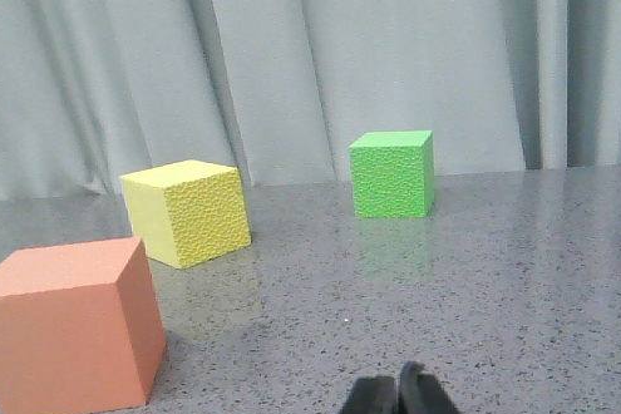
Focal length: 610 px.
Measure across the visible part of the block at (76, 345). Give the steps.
Physical size: about 8.2 cm
Edge pixels: (65, 244), (84, 413)
Size in the image = sqrt((84 - 65)^2 + (413 - 244)^2) = 170 px
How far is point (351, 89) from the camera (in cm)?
61.5
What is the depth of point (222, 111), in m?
0.620
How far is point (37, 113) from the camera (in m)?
0.614
